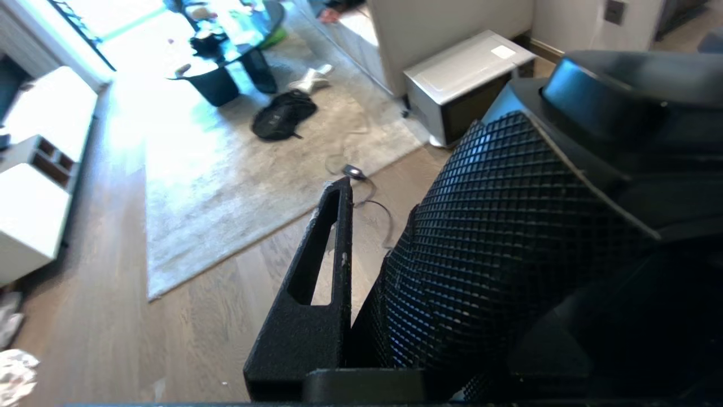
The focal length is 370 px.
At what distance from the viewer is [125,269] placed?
1.965m

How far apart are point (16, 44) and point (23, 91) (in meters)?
0.694

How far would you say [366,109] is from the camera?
223.1 cm

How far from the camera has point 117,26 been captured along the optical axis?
4.535 meters

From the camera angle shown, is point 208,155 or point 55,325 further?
point 208,155

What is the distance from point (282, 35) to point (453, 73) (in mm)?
2135

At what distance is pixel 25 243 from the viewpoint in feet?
6.247

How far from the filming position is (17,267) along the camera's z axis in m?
1.967

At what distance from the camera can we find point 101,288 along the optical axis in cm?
192.7

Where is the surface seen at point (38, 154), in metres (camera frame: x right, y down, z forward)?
(-2.105, -0.342, 2.325)

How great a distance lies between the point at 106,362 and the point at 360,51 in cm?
200.1

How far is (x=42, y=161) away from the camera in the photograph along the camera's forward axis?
231.8 cm

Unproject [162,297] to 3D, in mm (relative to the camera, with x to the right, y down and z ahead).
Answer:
(-986, 443, 1768)

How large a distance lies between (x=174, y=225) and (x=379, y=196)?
121.5 cm

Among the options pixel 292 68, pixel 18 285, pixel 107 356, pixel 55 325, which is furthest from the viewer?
pixel 292 68

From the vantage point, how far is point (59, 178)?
2383 mm

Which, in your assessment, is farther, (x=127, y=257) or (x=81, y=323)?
(x=127, y=257)

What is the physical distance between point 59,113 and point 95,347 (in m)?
2.051

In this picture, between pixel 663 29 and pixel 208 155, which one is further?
pixel 208 155

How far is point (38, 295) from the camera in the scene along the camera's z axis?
6.699 ft

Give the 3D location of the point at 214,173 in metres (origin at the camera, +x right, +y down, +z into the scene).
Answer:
(-0.937, -0.210, 2.282)

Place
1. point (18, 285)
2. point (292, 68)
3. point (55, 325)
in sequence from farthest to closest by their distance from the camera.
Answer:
point (292, 68) > point (18, 285) > point (55, 325)

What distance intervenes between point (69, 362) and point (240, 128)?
1622 mm
